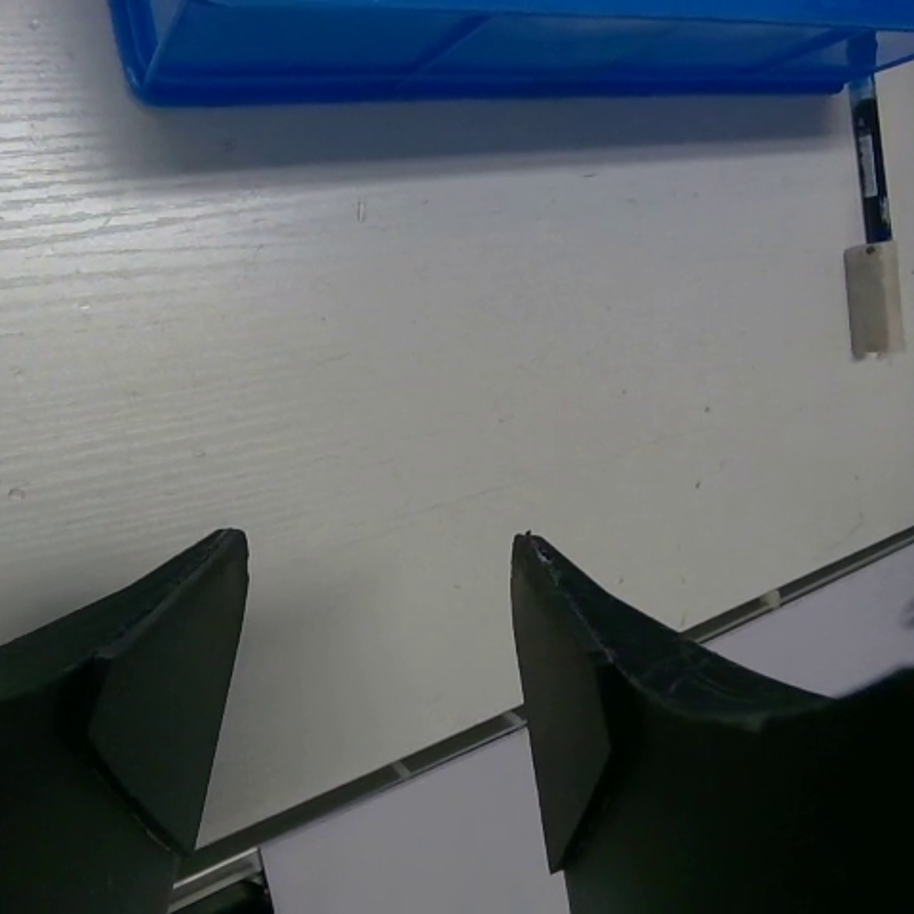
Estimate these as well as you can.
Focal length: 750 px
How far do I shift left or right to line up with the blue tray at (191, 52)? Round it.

0.05 m to the left

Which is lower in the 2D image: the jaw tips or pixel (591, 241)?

the jaw tips

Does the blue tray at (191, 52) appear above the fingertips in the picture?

yes

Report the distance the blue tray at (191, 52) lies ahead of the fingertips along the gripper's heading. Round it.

0.12 m

